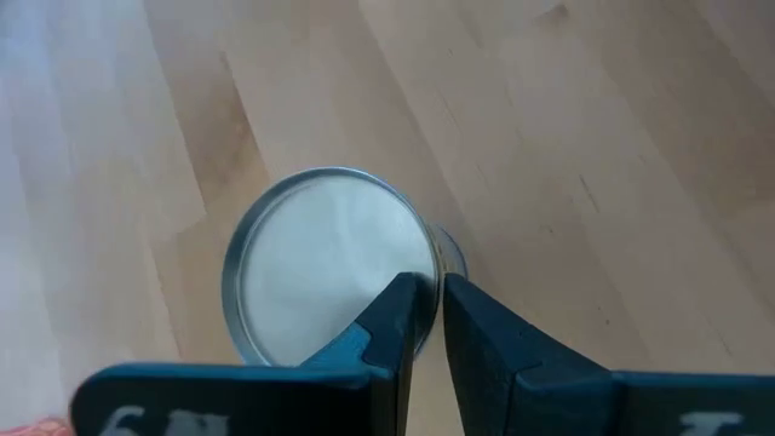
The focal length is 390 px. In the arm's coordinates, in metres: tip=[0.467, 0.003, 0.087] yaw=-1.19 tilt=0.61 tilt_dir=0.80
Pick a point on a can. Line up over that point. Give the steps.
Can: at (299, 212)
Where the gripper would land: (461, 295)
Offset right in the picture ≈ -0.034 m
Offset up in the picture ≈ 0.022 m
Picture right, in the arm's axes = (cos(yaw), sin(yaw)) = (cos(-1.19), sin(-1.19)) = (0.372, -0.928)
Picture up, in the arm's axes = (-sin(yaw), cos(yaw)) = (0.928, 0.372)
Move = offset right * picture right + offset up * picture up = -0.034 * (0.372, -0.928) + 0.022 * (0.928, 0.372) = (0.008, 0.040) m
Goal = tip + move = (0.467, 0.003) + (0.008, 0.040) = (0.475, 0.043) m
Length of the move = sqrt(0.008^2 + 0.040^2) = 0.041 m
Lined up already (within 0.02 m)? 0.041 >= 0.02, so no
